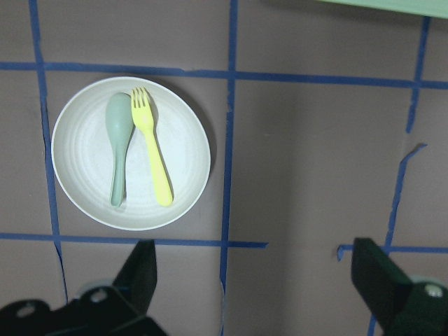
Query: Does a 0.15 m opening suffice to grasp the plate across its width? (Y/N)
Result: N
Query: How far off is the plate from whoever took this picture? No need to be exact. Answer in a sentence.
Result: Relative to the camera, the plate sits at a depth of 0.44 m.
